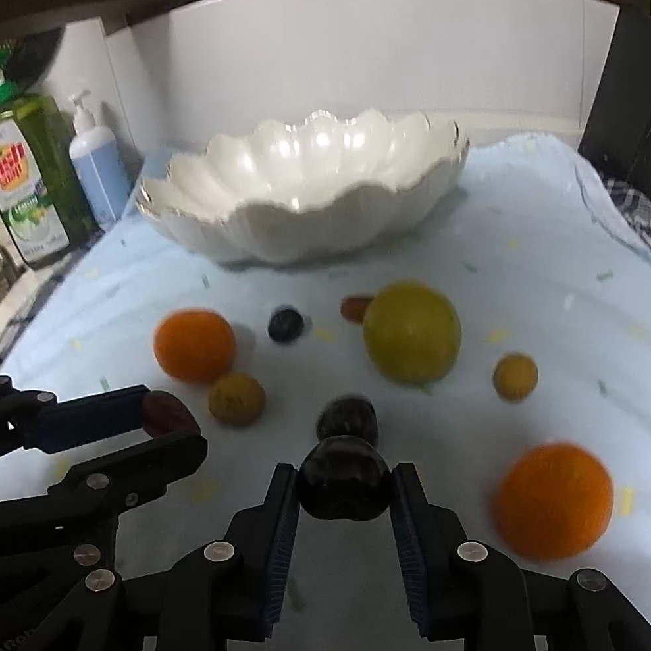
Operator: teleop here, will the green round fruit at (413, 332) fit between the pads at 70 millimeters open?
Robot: yes
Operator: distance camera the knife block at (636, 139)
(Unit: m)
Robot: around 0.295 meters
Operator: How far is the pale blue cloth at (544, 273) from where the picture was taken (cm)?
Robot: around 25.2 centimeters
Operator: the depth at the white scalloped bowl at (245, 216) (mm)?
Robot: around 220 millimeters
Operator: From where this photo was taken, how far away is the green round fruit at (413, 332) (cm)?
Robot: around 17.8 centimeters
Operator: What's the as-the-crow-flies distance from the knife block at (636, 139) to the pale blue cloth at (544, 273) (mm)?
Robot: around 247 millimeters
